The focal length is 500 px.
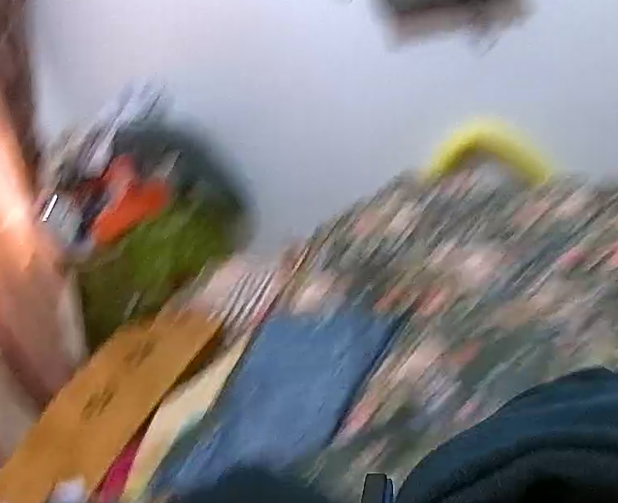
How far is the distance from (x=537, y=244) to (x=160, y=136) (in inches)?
55.46

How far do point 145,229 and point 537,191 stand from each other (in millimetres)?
1242

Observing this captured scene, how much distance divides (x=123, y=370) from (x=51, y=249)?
107.6 cm

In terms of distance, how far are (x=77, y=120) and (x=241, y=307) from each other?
1519 mm

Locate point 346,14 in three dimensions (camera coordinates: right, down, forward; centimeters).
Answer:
(7.9, -74.4, 145.3)

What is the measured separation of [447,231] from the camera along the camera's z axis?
718 millimetres

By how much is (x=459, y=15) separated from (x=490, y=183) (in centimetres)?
77.5

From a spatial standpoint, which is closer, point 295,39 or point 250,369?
point 250,369

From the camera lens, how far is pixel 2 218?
1629 mm

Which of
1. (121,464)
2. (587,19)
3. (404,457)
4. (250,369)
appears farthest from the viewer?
(587,19)

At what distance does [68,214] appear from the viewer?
1.852 m

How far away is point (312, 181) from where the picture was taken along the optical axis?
5.740 ft

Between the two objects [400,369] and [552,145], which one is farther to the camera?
[552,145]

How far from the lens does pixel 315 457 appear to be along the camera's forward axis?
37.4 cm

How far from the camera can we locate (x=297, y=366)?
2.054ft

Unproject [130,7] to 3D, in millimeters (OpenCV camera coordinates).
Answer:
(-722, -973, 1728)

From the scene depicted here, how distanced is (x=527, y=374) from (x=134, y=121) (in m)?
1.700

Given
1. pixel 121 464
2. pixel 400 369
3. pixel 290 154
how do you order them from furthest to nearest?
pixel 290 154, pixel 121 464, pixel 400 369

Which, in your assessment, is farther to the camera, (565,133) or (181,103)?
(181,103)

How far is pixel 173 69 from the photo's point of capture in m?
1.772

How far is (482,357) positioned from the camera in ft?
1.366

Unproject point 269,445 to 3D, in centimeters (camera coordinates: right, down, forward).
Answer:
(-4.6, 19.8, 50.0)

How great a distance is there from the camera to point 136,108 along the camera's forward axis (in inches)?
69.80
